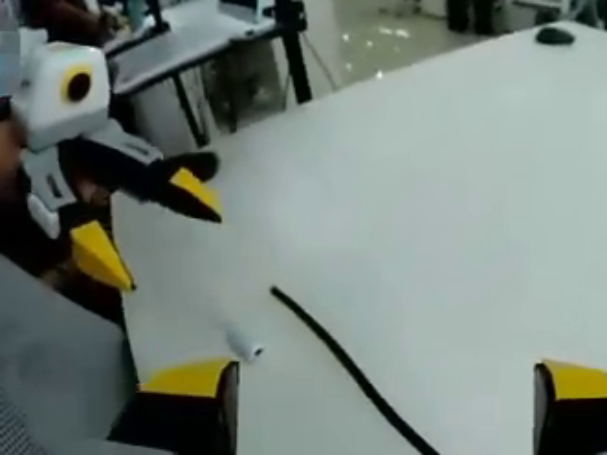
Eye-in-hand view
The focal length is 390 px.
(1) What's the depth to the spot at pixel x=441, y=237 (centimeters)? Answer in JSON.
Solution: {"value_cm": 34.4}
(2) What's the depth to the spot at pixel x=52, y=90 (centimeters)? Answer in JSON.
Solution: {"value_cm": 21.1}
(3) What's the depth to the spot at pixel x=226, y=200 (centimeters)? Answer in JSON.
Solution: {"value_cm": 46.5}
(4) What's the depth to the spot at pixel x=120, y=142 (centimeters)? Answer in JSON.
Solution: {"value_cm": 27.4}
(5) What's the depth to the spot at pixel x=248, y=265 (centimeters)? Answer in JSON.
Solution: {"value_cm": 37.5}
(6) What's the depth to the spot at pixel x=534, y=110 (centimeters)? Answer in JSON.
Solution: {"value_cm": 47.3}
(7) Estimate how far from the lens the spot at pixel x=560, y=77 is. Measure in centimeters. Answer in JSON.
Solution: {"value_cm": 54.0}
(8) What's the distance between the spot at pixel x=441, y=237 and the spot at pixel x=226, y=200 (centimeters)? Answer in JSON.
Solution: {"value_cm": 25.4}
